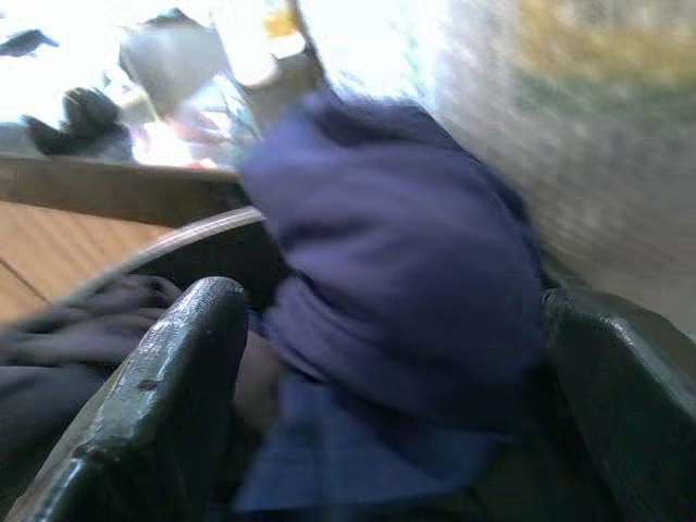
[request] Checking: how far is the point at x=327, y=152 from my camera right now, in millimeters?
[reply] It's about 176 mm away.
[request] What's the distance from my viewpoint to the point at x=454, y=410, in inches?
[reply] Depth: 6.3 in.
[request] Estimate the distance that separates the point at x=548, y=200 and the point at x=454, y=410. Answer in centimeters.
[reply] Approximately 8.2 cm.
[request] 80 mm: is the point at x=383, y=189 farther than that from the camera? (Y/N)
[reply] Y
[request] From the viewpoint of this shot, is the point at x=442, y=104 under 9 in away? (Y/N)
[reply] Y
